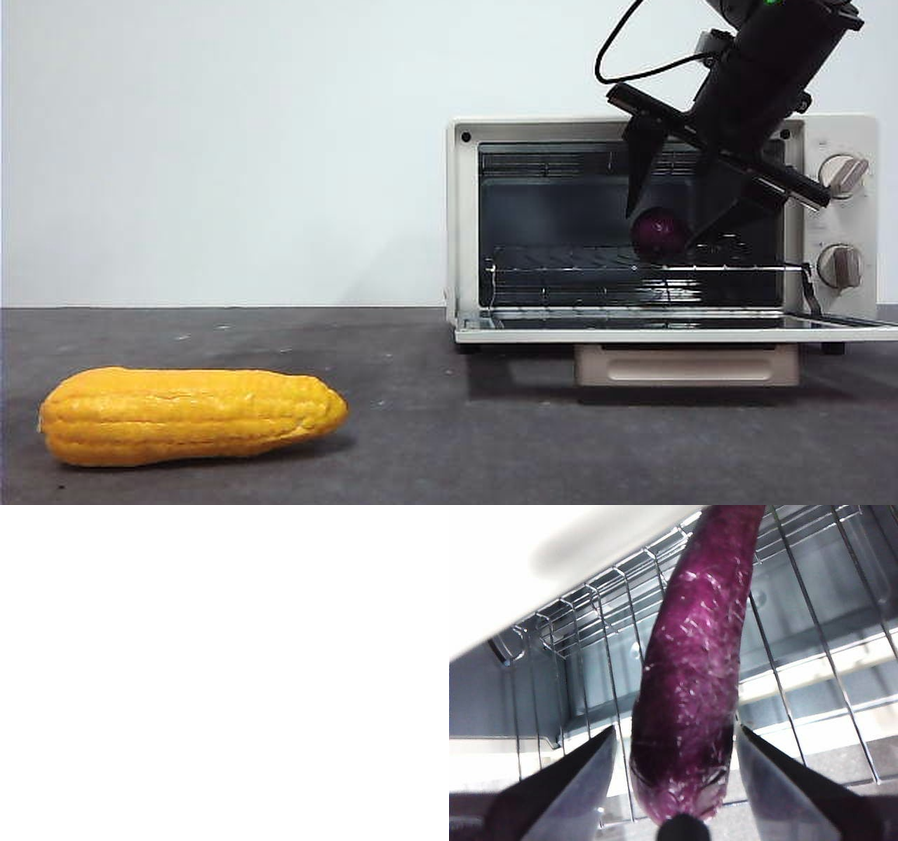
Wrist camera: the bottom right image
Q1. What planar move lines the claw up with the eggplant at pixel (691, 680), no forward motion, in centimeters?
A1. right: 0.4 cm / up: 3.2 cm

